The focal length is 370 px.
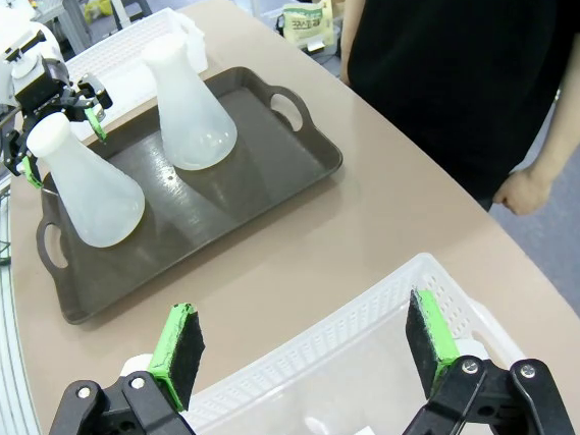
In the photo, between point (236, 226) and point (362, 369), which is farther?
point (236, 226)

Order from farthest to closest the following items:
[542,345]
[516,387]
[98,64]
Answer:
1. [98,64]
2. [542,345]
3. [516,387]

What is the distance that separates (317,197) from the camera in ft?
1.44

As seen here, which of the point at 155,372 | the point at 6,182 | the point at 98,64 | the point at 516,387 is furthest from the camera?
the point at 6,182

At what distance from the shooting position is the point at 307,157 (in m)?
0.47

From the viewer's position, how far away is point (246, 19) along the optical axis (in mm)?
721

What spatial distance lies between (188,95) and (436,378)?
1.300 feet

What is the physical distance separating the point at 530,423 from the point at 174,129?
440 mm

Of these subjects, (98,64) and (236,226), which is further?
(98,64)

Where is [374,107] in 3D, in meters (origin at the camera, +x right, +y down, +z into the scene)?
(0.135, -0.177, 0.567)

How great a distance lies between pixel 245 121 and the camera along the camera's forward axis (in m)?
0.52

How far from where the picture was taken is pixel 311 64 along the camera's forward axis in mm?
594

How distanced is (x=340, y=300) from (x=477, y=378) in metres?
0.29

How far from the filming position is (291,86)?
56.5cm

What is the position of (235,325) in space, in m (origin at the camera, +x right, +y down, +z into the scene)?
(-0.056, 0.111, 0.366)

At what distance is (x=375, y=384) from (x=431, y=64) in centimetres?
38.5

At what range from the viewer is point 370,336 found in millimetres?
341

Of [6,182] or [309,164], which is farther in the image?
[6,182]

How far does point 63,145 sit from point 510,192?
60.9 centimetres

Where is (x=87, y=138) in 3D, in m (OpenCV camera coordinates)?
(-0.354, -0.139, 0.569)

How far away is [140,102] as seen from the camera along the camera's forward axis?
23.15 inches

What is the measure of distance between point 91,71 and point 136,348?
1.939 ft

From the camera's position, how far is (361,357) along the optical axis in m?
0.33
